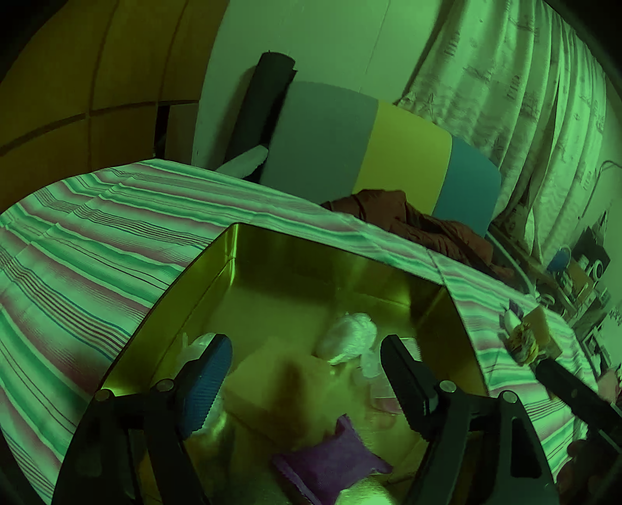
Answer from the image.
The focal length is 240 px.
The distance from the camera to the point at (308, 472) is 10.0 cm.
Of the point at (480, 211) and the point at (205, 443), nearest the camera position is the point at (205, 443).
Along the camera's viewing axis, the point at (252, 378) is 13.7 cm out.
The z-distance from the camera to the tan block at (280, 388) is 13.9 cm.
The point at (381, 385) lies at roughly 17.1 cm from the camera.
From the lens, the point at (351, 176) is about 89.8 cm away.
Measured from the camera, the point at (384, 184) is 90.1 cm away.
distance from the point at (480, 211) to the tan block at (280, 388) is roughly 122.9 cm
